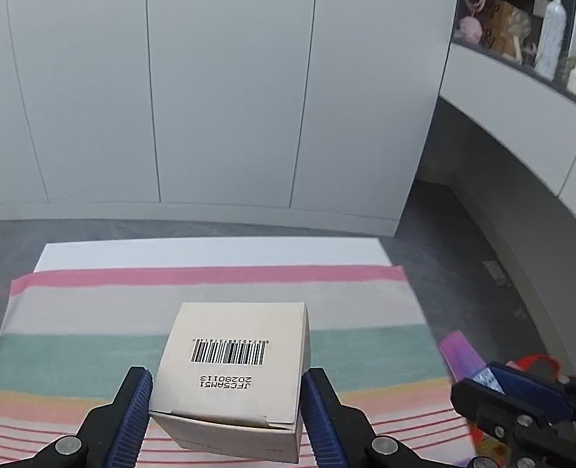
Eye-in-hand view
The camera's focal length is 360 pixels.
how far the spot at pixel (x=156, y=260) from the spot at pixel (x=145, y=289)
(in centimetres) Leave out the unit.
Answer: 5.8
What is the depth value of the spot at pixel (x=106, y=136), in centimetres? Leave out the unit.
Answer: 105.0
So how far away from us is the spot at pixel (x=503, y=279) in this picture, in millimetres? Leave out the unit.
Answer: 1336
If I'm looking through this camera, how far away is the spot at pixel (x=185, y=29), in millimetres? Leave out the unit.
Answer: 882
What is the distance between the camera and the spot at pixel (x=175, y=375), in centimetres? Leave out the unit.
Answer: 10.7
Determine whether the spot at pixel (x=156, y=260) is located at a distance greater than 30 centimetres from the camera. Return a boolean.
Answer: True
